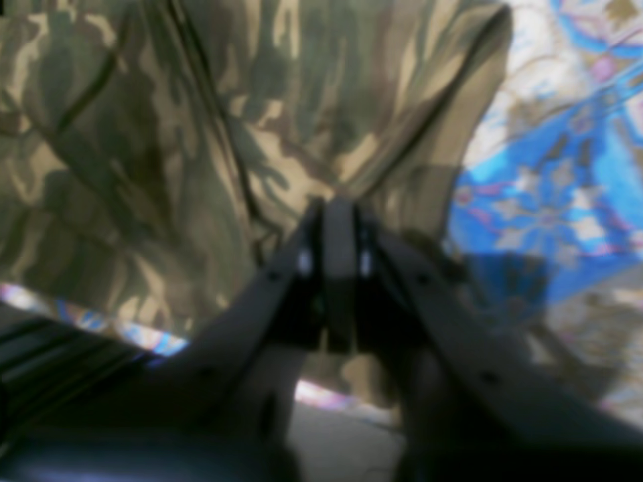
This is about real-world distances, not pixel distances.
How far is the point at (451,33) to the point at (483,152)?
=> 6.2 centimetres.
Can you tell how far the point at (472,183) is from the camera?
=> 19.5 centimetres.
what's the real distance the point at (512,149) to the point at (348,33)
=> 10.5 centimetres.
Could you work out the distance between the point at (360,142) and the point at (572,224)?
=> 12.2 centimetres.
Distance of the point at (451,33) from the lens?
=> 17.2 centimetres.
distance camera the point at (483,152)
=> 19.3 centimetres.
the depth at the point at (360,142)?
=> 19.3 centimetres.
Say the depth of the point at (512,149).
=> 19.0 centimetres.
